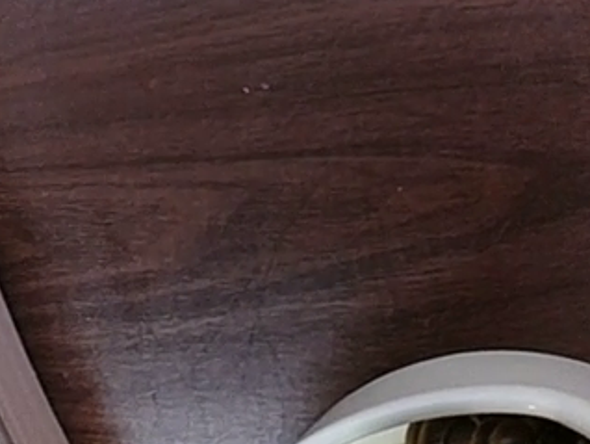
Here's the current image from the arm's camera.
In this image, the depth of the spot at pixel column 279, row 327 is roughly 0.158m.
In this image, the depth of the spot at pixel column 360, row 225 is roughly 0.152m.
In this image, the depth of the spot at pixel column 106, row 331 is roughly 0.173m.
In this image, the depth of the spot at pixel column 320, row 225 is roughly 0.155m.
